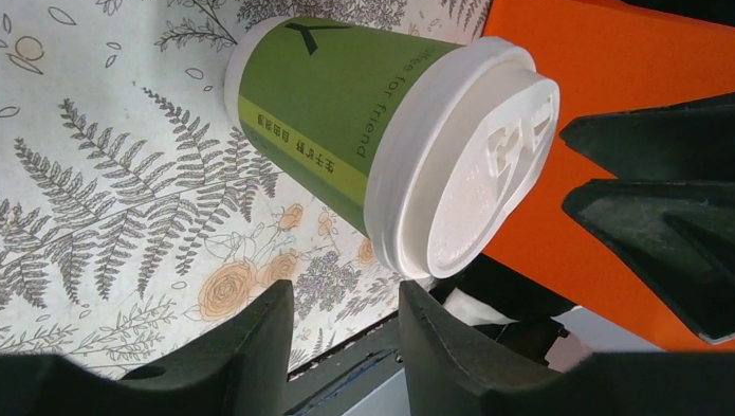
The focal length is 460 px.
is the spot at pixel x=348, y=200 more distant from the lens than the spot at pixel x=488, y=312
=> no
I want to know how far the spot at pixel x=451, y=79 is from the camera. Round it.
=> 13 cm
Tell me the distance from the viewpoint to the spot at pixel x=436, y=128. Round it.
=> 13 cm
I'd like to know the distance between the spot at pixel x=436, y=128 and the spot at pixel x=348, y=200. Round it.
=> 4 cm
